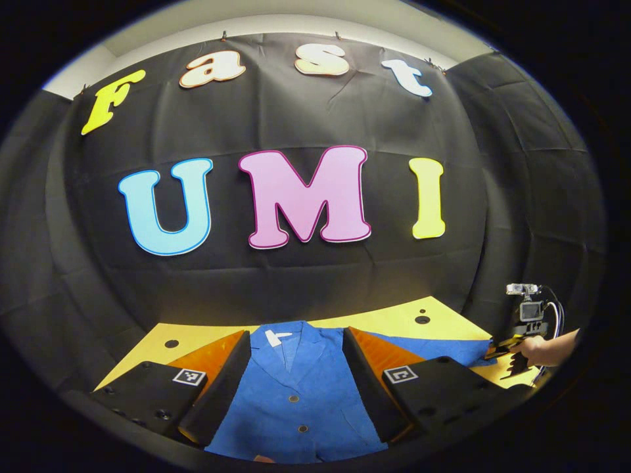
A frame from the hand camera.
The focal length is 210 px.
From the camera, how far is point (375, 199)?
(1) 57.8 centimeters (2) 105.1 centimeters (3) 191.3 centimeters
(1) 57.8 centimeters
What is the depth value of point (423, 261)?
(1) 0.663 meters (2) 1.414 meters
(1) 0.663 meters
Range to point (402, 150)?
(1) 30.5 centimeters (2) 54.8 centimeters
(2) 54.8 centimeters
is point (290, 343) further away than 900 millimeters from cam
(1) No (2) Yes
(1) No
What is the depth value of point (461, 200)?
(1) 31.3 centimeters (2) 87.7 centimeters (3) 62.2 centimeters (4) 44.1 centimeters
(3) 62.2 centimeters
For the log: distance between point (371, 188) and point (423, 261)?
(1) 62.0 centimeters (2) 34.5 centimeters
(2) 34.5 centimeters
